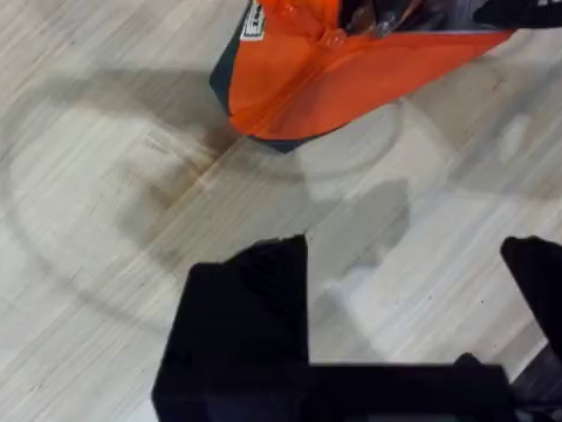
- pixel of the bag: (x=324, y=81)
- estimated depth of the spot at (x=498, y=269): 0.388m
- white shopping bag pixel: no white shopping bag in view
